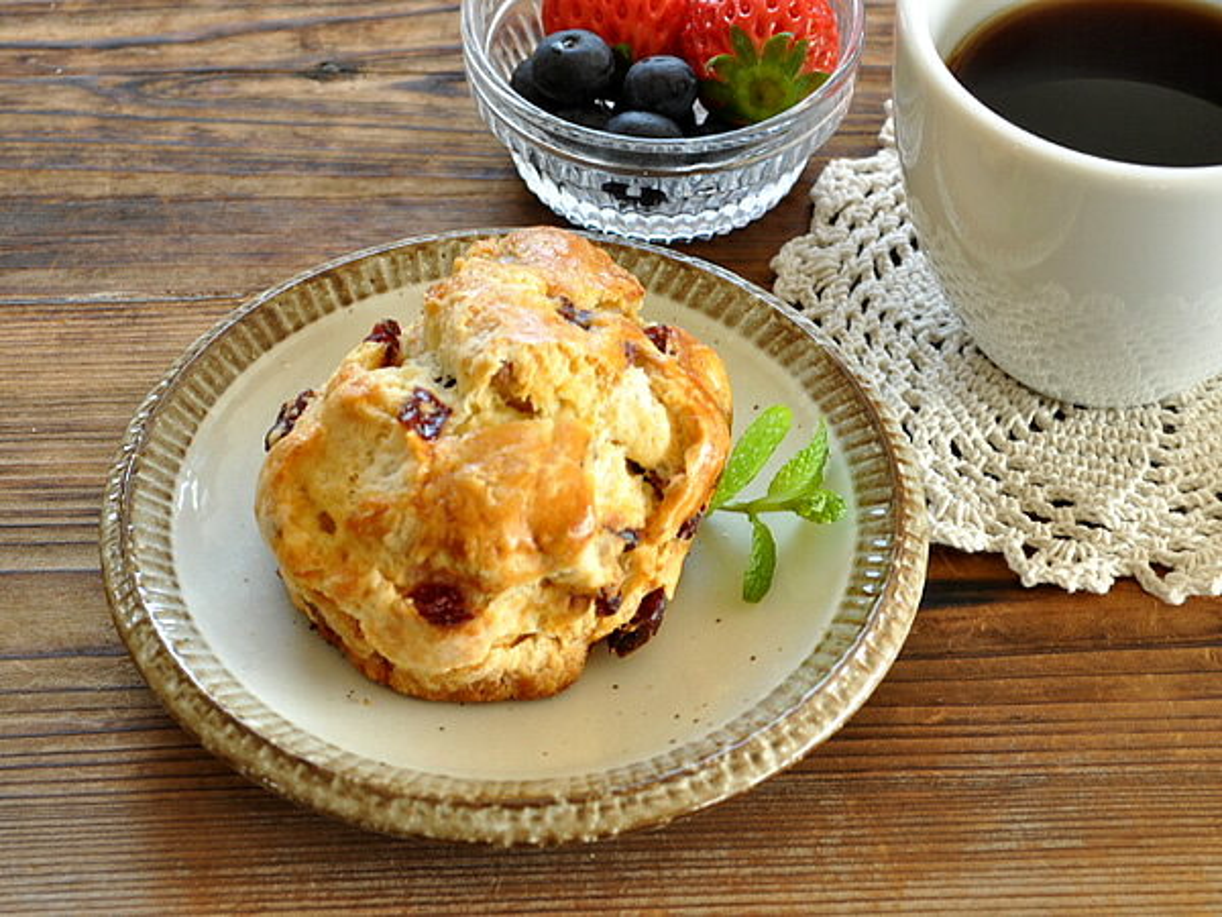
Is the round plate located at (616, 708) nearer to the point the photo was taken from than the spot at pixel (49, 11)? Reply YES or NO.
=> YES
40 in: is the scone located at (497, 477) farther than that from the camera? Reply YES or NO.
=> NO
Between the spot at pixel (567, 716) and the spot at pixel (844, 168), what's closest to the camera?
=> spot at pixel (567, 716)
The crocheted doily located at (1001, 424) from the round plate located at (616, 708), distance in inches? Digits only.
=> 4.8
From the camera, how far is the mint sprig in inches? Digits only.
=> 17.3
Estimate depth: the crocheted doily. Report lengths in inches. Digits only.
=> 19.1
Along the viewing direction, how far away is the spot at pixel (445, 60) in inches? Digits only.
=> 23.3
